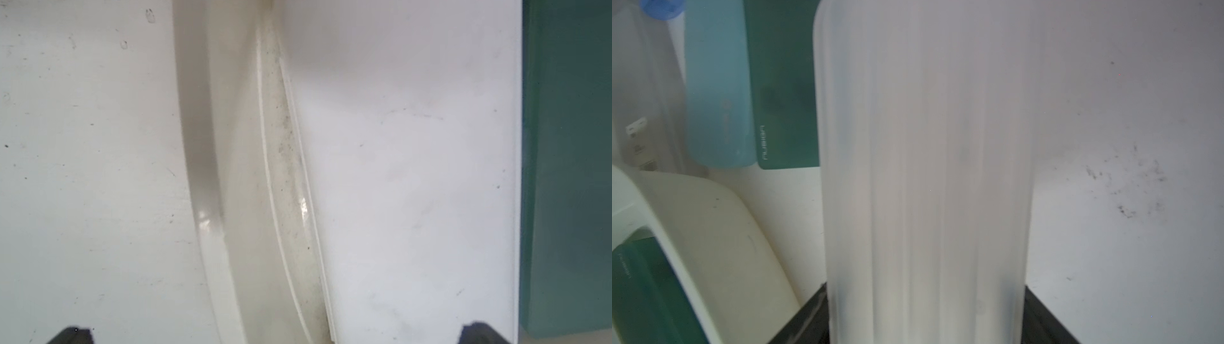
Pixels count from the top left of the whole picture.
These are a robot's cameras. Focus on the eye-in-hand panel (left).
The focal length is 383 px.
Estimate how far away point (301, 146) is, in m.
0.153
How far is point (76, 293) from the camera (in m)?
0.208
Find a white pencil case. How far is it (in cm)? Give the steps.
Location: (400, 143)
Edges: (301, 176), (521, 139)
Size in the image = sqrt((521 - 301)^2 + (176 - 139)^2) = 223 px
True size: about 9.1 cm
Depth = focal length * true size / size in the image = 383 * 9.1 / 223 = 15.6 cm
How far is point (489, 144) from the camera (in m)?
0.157
